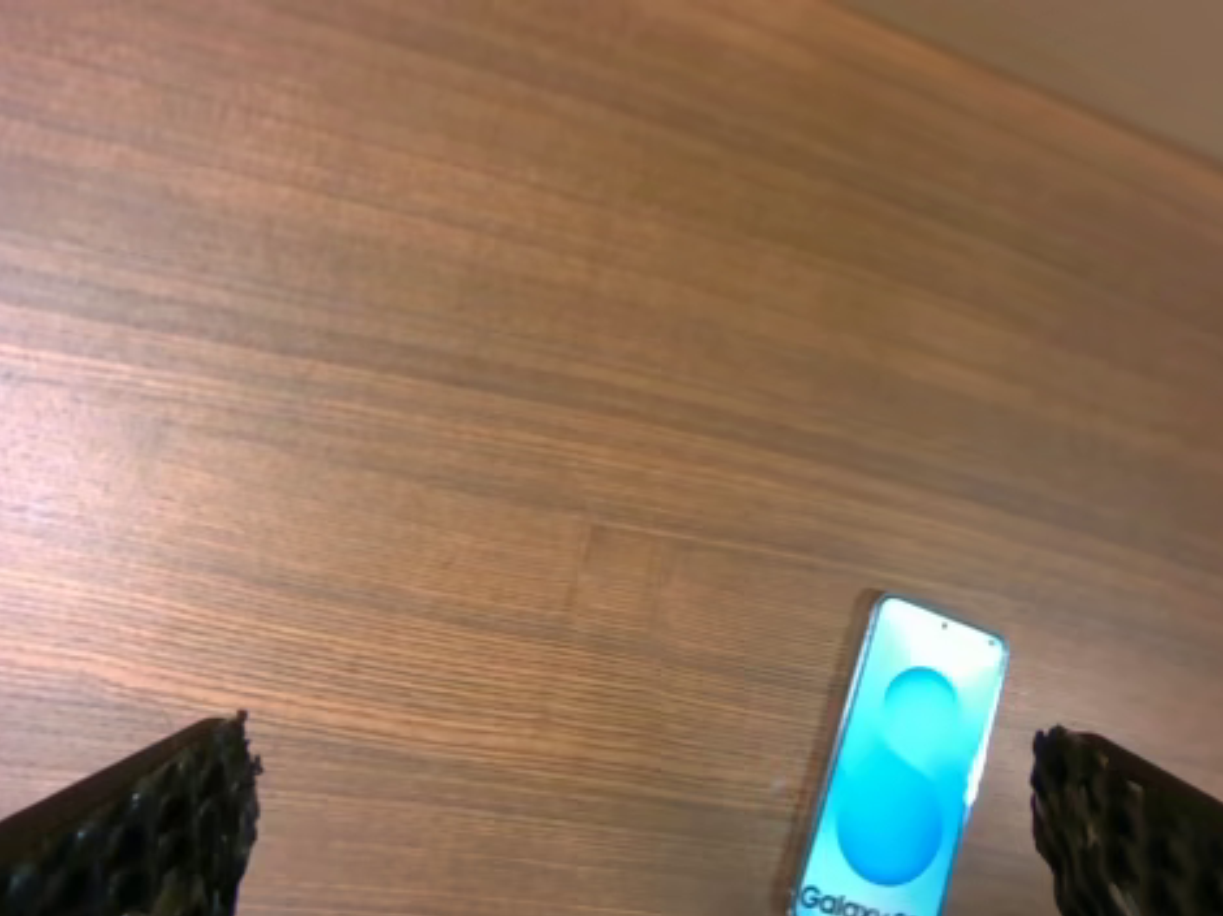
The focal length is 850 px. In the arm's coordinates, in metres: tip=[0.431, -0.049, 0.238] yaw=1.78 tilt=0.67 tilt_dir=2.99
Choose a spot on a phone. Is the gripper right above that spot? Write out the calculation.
Phone: at (906, 766)
Going straight down, the gripper lands at: (484, 655)
Gap right in the picture: about 0.184 m
Gap up in the picture: about -0.049 m
Picture right, in the arm's axes = (cos(yaw), sin(yaw)) = (cos(1.78), sin(1.78)) = (-0.208, 0.978)
Picture up, in the arm's axes = (-sin(yaw), cos(yaw)) = (-0.978, -0.208)
Move = gap right * picture right + gap up * picture up = 0.184 * (-0.208, 0.978) + (-0.049) * (-0.978, -0.208) = (0.010, 0.190) m
New position = tip + move = (0.431, -0.049) + (0.010, 0.190) = (0.441, 0.141) m
Distance to move = sqrt(0.010^2 + 0.190^2) = 0.190 m
Lined up (within 0.02 m)? 0.190 >= 0.02, so no
